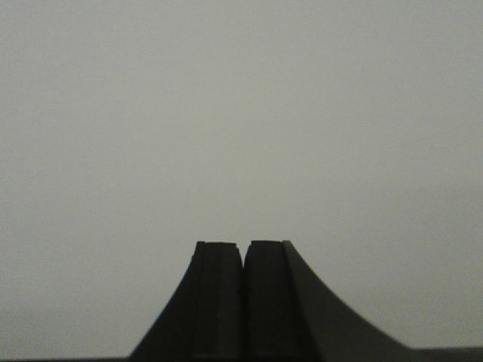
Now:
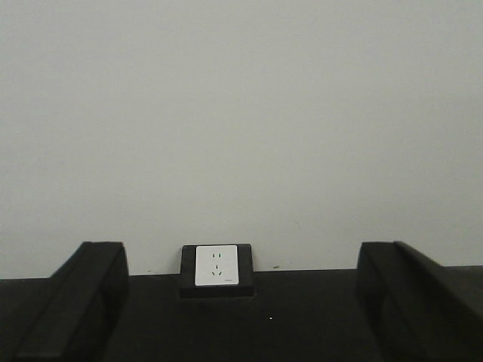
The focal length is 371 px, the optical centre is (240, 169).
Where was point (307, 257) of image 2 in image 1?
hidden
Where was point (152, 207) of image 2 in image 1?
[154, 287]
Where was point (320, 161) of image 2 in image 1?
[313, 241]
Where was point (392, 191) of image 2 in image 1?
[384, 270]
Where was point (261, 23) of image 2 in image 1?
[256, 120]
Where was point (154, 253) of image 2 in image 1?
hidden
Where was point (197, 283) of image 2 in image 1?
out of view
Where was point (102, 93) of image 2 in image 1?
[114, 179]
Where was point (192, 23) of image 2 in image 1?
[196, 120]
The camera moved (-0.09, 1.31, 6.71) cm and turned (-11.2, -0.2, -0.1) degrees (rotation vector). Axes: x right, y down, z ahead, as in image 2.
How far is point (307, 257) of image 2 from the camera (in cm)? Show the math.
Match in image 1: hidden, so can't triangulate
Depth by eye ≈ 83.1 cm
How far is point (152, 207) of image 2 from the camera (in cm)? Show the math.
Match in image 1: (154, 287)
Lens distortion: small
Corrected for the turn = (154, 287) rotated by (11.2, 0.2, 0.1) degrees = (159, 211)
Parallax in x = 159 − 152 = 7 px, too small to triangulate
Depth by eye ≈ 77.0 cm
